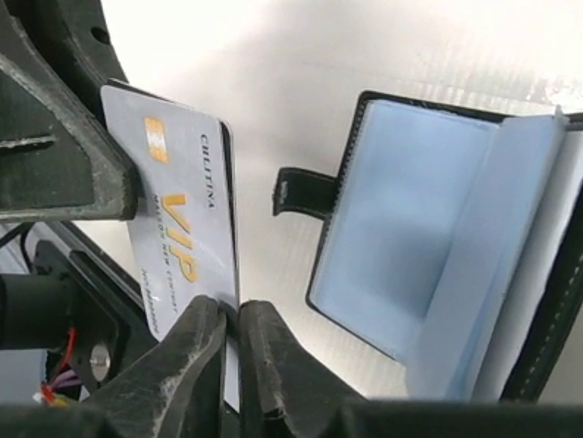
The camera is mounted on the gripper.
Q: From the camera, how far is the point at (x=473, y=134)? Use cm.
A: About 21.7 centimetres
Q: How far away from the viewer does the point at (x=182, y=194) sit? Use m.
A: About 0.141 metres
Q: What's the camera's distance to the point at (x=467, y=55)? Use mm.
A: About 231 millimetres
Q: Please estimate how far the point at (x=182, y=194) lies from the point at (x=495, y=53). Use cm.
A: About 14.2 centimetres
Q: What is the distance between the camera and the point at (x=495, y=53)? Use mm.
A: About 222 millimetres
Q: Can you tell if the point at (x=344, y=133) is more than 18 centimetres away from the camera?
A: Yes
